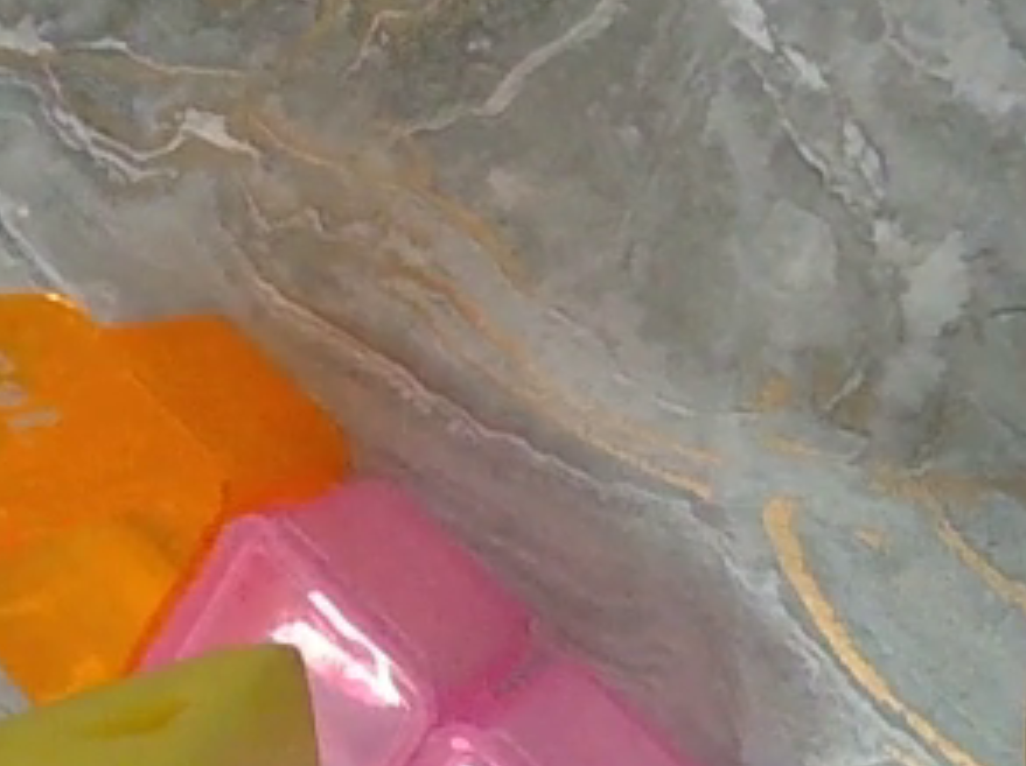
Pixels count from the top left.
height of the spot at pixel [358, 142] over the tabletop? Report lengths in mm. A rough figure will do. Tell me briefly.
It's 0 millimeters up.
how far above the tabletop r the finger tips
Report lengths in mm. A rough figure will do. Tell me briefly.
I'd estimate 42 millimeters.
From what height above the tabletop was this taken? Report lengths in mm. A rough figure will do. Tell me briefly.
It's 126 millimeters up.
